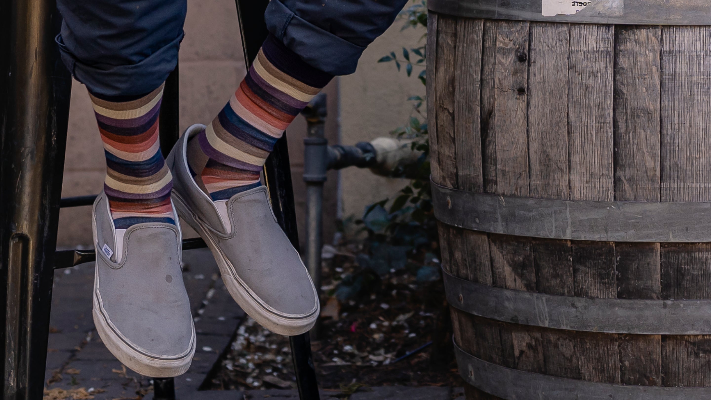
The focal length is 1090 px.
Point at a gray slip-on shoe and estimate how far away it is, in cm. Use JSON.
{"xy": [248, 249], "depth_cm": 129.1}
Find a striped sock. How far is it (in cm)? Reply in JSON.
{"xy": [253, 122], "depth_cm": 129.7}
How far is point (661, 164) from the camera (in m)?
1.25
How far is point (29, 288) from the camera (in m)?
1.23
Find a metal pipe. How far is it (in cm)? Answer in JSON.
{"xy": [314, 187], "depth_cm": 192.5}
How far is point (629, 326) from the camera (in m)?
1.27
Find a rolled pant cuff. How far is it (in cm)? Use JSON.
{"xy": [124, 73], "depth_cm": 117.6}
